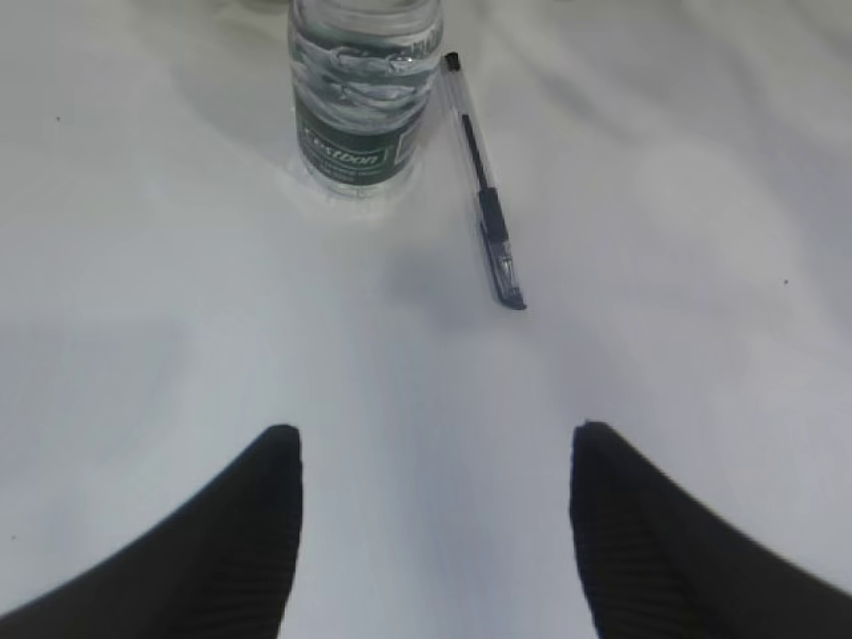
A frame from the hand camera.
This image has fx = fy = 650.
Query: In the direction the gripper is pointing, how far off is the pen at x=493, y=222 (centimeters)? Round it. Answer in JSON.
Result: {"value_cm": 24}
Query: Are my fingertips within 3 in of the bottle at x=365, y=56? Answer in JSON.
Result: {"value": false}
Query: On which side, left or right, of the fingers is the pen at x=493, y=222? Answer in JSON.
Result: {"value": "right"}
